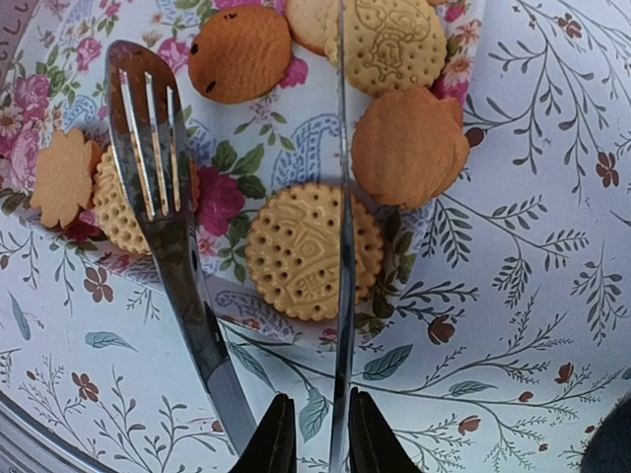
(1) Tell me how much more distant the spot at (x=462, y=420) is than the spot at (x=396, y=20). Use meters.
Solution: 0.028 metres.
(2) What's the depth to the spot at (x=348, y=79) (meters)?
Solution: 0.112 metres.
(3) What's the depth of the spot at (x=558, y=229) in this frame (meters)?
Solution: 0.124 metres.
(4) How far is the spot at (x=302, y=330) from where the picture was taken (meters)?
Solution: 0.115 metres.
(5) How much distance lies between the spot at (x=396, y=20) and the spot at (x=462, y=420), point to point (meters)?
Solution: 0.174 metres.
